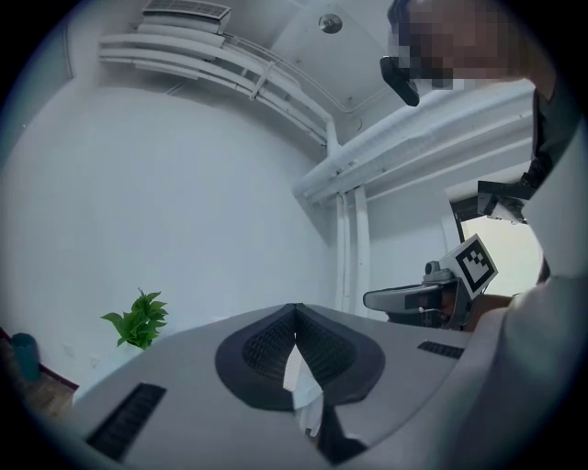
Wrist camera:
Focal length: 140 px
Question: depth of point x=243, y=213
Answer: 0.995 m

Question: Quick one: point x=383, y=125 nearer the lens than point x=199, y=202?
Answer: yes

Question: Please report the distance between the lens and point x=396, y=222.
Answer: 0.961 m

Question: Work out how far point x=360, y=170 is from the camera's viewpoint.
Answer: 0.939 m

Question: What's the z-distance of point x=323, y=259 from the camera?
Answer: 1.422 m

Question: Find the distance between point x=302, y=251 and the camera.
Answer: 1.263 m

